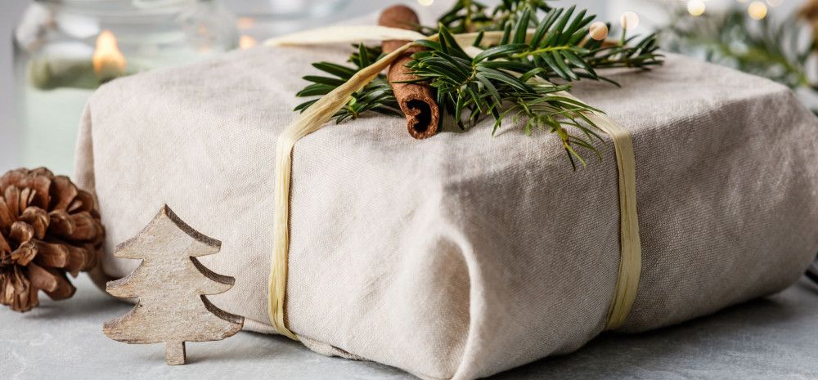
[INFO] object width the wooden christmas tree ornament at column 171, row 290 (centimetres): 4.5
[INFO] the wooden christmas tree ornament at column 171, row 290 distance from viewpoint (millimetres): 552
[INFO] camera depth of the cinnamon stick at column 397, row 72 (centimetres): 58.4
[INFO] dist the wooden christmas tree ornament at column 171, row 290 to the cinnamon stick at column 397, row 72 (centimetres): 12.1
